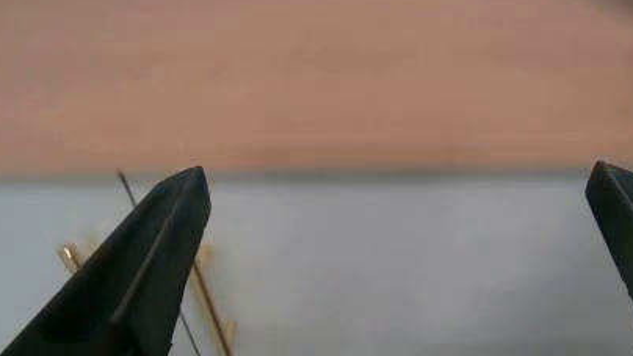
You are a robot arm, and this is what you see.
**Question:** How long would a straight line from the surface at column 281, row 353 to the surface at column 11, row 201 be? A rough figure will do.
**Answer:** 24 cm

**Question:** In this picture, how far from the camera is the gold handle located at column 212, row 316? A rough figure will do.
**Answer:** 39 cm

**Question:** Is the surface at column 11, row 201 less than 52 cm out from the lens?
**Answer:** yes

